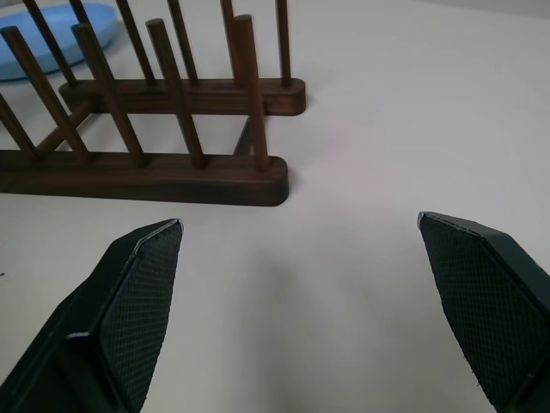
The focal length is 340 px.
The camera's distance to pixel column 516, row 262 comes out to 2.6 inches.
The camera's distance to pixel column 225, row 136 comes out to 9.8 inches.
The camera's distance to pixel column 276, row 202 comes out to 7.6 inches.
The camera's distance to pixel column 447, row 223 comes out to 3.4 inches.
The camera's distance to pixel column 442, row 274 comes out to 3.5 inches.
The camera's distance to pixel column 298, row 386 comes out to 5.0 inches.
The distance of pixel column 447, row 223 from pixel column 516, row 262 is about 0.9 inches.
Measured from the camera, pixel column 37, row 200 is 8.7 inches away.
